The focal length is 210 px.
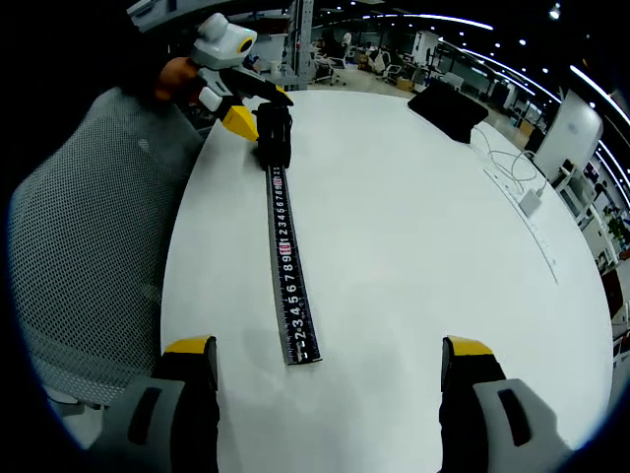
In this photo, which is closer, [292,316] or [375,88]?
[292,316]

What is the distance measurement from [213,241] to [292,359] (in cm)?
14.4

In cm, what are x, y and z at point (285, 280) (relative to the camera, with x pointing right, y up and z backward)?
(-3.0, -3.2, -17.0)

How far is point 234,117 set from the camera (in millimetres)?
188

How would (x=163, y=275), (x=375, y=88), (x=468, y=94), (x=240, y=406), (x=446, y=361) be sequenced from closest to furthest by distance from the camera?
(x=446, y=361)
(x=240, y=406)
(x=163, y=275)
(x=375, y=88)
(x=468, y=94)

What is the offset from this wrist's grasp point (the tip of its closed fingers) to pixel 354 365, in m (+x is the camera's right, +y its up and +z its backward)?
(0.022, -0.037, -0.020)

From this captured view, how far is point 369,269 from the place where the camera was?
195 millimetres

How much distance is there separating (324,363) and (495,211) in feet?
1.169

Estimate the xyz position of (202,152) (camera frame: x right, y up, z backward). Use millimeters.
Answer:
(-215, 159, -304)

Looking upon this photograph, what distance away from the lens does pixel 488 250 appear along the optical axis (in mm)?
219

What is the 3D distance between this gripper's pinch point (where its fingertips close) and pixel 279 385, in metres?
0.063

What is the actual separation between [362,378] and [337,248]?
124 millimetres

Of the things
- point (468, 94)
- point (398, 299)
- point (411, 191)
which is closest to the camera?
point (398, 299)

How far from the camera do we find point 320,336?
158 millimetres

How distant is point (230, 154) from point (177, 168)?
0.321 ft

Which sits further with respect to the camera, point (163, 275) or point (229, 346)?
point (163, 275)

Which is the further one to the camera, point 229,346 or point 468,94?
point 468,94

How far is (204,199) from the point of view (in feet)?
0.776

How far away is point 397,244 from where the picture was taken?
214 millimetres

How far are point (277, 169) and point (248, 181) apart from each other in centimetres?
4.1

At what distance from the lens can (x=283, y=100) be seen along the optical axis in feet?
0.884

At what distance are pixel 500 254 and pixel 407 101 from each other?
61.9 cm

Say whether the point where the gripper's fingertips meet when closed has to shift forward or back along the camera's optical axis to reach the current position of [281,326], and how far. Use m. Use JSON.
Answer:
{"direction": "forward", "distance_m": 0.034}

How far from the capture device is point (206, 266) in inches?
7.28

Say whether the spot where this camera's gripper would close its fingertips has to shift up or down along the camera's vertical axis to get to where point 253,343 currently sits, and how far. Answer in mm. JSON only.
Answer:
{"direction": "down", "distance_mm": 21}

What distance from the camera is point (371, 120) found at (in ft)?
1.325

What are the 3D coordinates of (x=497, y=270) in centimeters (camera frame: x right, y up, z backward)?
(23.1, -3.8, -20.2)
